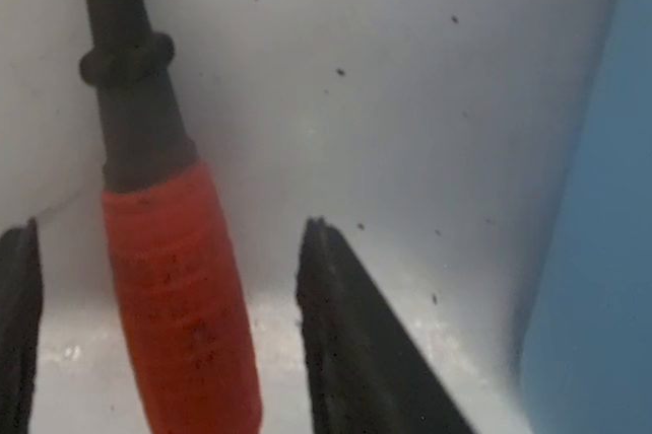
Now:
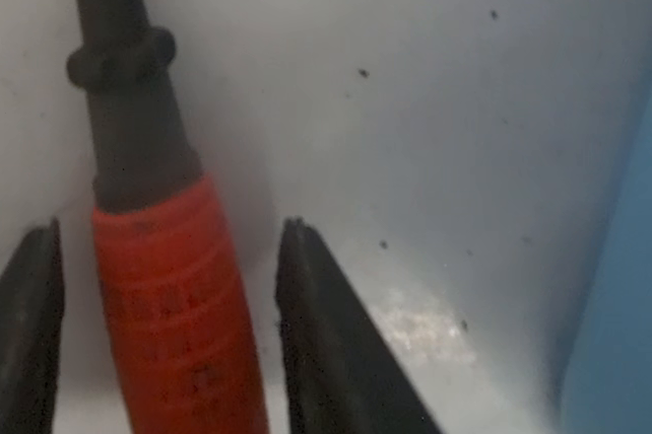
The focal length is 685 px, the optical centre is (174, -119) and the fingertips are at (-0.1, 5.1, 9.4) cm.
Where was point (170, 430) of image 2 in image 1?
[170, 381]
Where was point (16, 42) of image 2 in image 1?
[33, 45]
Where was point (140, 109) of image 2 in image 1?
[143, 103]
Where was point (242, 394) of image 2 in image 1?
[233, 351]
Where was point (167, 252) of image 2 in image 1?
[167, 226]
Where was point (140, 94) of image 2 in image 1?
[143, 90]
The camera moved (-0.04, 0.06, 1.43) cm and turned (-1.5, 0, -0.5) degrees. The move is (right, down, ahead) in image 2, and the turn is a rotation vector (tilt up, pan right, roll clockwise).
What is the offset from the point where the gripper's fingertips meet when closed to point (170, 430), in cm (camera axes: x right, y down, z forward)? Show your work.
In image 1: (170, 381)
Lens distortion: small
Without the rotation = (170, 381) rotated by (1.5, 0, 0.5) degrees = (166, 354)
Shift in y = 354 − 430 = -76 px
Pixels from centre = 354 − (-119) = 473 px
Depth = (focal length × move down − pixels from centre × move ahead) ÷ shift = (685 × 0.06 − 473 × 1.43) ÷ (-76) = (41.1 − 676.39) ÷ (-76) = -635.29 ÷ (-76) = 8.4 cm
Right of the camera ≈ -0.1 cm
Down from the camera ≈ 6.3 cm
From the fingertips = (right, down, depth) − fingertips = (-0.1, 6.3, 8.4) − (-0.1, 5.1, 9.4) = (0.0, 1.2, -1.0) cm
Would closing now pinch that exact spot? yes
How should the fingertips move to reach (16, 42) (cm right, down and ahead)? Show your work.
In image 1: (33, 45)
Lens distortion: small
Without the rotation = (33, 45) rotated by (1.5, 0, 0.5) degrees = (32, 25)
Shift in y = 25 − 42 = -17 px
Pixels from centre = 25 − (-119) = 144 px
Depth = (focal length × move down − pixels from centre × move ahead) ÷ shift = (685 × 0.06 − 144 × 1.43) ÷ (-17) = (41.1 − 205.92) ÷ (-17) = -164.82 ÷ (-17) = 9.7 cm
Right of the camera ≈ -2.2 cm
Down from the camera ≈ 2.1 cm
From the fingertips = (right, down, depth) − fingertips = (-2.2, 2.1, 9.7) − (-0.1, 5.1, 9.4) = (-2.1, -3.0, 0.3) cm
Would closing now pinch that exact spot? no
